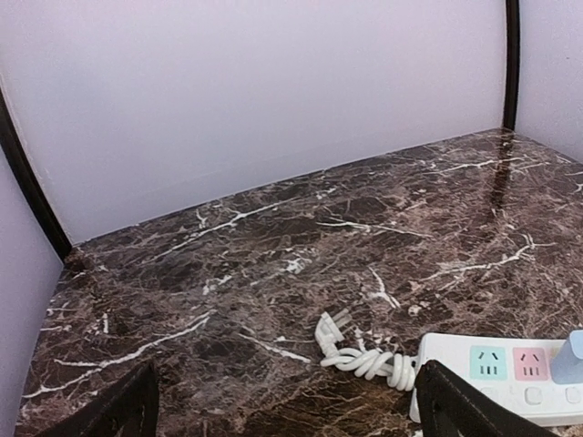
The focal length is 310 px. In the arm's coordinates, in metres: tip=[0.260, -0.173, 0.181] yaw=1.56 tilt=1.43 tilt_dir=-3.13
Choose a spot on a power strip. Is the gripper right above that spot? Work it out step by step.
Power strip: at (508, 369)
Spot straight below the gripper: below the image
Error right in the image ≈ 0.163 m
Error up in the image ≈ 0.049 m
Image right, in the arm's axes = (cos(yaw), sin(yaw)) = (cos(1.56), sin(1.56)) = (0.011, 1.000)
Image up, in the arm's axes = (-sin(yaw), cos(yaw)) = (-1.000, 0.011)
Move = error right × image right + error up × image up = 0.163 × (0.011, 1.000) + 0.049 × (-1.000, 0.011) = (-0.047, 0.164) m
Goal = tip + move = (0.260, -0.173) + (-0.047, 0.164) = (0.213, -0.009) m
Distance to move = √((-0.047)² + 0.164²) = 0.171 m
Lined up (within 0.02 m)? 0.171 ≥ 0.02, so no
